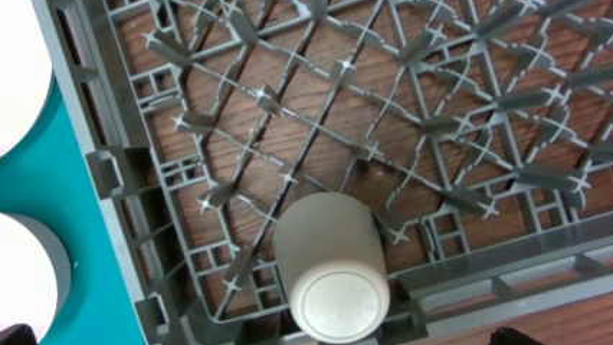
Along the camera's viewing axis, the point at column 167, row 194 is 0.36 m out.
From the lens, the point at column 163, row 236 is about 0.34 m away.
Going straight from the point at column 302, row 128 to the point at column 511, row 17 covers 0.16 m.
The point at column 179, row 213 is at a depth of 0.37 m.
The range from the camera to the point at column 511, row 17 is 0.29 m.
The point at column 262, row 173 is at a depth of 0.37 m.
